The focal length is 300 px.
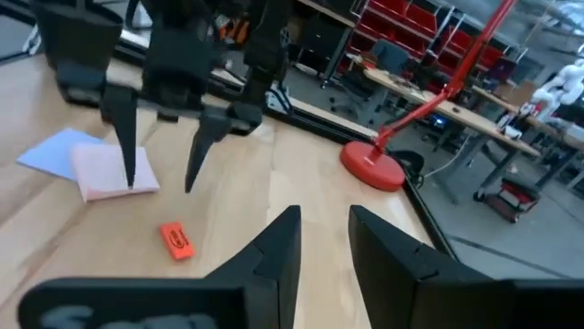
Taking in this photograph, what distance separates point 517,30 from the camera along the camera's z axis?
441.0 centimetres

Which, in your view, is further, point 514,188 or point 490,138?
point 514,188

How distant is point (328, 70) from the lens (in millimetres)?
4097

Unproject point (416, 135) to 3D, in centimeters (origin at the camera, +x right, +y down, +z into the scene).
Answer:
(173.2, -40.6, 413.7)

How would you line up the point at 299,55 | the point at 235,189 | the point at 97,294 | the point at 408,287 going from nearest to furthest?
1. the point at 97,294
2. the point at 408,287
3. the point at 235,189
4. the point at 299,55

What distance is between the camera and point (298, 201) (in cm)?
45.7

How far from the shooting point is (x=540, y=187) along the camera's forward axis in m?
3.21

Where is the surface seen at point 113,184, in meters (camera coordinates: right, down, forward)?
(-0.194, 0.021, 0.324)

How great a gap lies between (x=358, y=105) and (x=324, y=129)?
312.6cm

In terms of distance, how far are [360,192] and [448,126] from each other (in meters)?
3.98

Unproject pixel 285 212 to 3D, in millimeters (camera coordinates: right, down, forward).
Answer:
(-2, 16, 98)

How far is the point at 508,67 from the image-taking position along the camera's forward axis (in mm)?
3642

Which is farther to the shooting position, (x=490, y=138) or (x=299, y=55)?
(x=299, y=55)

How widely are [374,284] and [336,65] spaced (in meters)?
4.22

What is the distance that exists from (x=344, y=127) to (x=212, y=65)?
1.741 ft

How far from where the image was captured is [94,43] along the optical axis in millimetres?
465

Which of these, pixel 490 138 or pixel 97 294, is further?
pixel 490 138

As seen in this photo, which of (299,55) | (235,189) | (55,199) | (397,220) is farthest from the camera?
(299,55)

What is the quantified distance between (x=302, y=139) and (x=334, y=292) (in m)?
0.36

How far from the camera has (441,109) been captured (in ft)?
8.30

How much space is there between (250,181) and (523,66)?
5.46 m

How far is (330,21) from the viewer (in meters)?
3.85

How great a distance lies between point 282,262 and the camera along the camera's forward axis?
6.4 cm
